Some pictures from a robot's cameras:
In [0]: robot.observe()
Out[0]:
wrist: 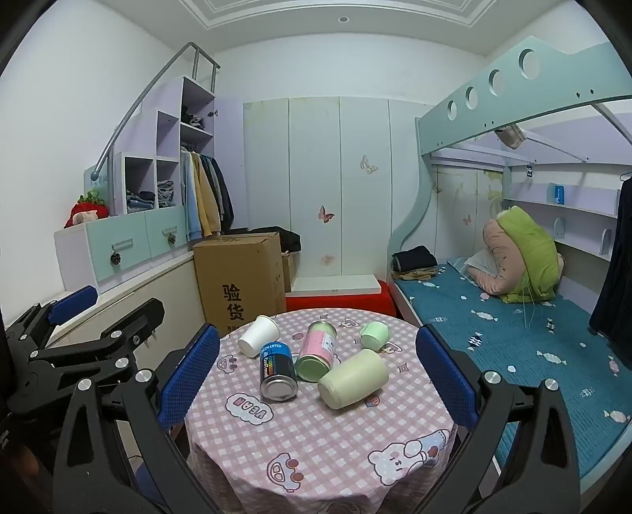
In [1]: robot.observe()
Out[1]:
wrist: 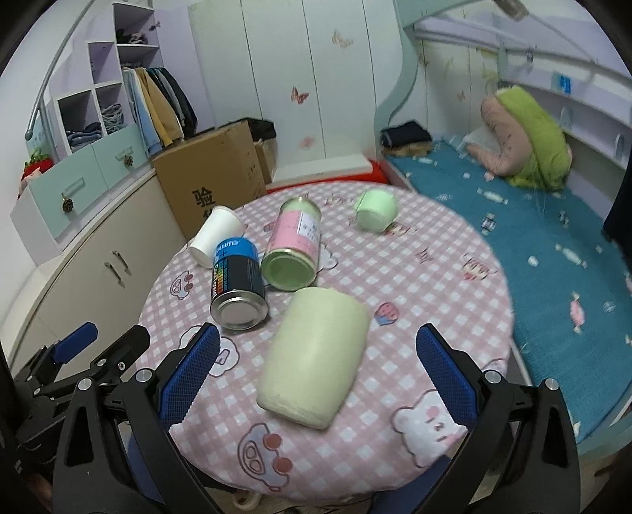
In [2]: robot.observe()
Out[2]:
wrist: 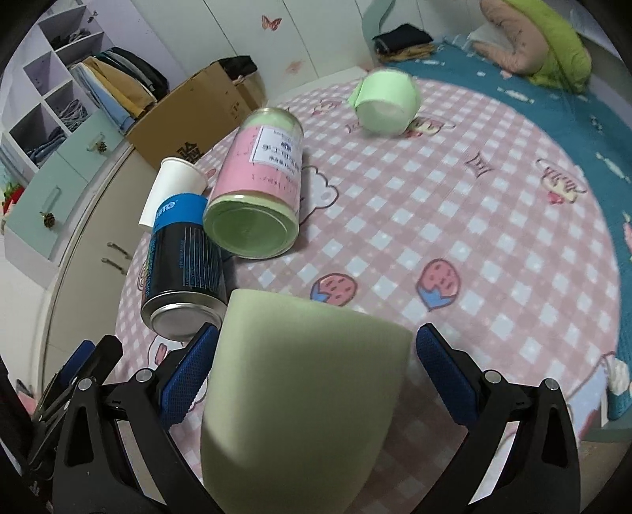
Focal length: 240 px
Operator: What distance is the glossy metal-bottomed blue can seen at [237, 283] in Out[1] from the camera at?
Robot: 249 mm.
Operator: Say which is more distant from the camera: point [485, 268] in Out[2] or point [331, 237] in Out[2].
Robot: Point [331, 237] in Out[2].
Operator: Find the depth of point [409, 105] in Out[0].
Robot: 1609 mm.
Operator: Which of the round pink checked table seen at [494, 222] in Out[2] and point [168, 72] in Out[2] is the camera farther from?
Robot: Point [168, 72] in Out[2].
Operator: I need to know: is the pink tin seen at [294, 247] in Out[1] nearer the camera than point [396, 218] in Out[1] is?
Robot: Yes.
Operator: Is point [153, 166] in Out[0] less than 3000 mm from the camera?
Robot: Yes.
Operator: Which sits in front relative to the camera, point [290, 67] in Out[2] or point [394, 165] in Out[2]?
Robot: Point [394, 165] in Out[2].
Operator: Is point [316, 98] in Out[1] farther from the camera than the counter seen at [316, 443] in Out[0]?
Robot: Yes.
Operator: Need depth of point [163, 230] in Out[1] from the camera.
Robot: 1035 mm.
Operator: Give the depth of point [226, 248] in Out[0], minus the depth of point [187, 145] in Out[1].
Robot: 306 mm.
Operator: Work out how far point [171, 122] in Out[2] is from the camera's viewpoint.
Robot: 737 mm.
